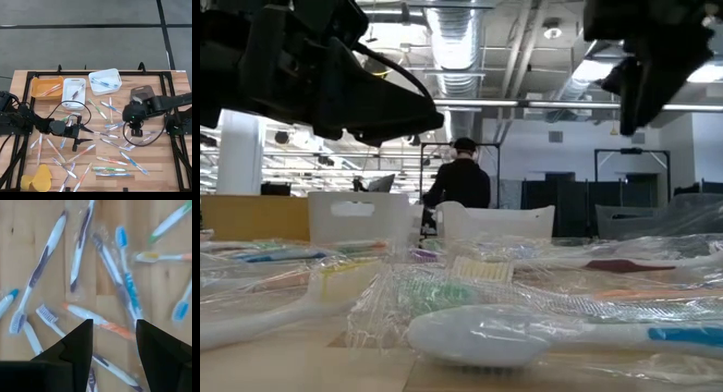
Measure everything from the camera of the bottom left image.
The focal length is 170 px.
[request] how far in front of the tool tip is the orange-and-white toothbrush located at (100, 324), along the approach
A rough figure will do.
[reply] roughly 12 cm
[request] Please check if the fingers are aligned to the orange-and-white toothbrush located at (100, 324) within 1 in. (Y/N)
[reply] N
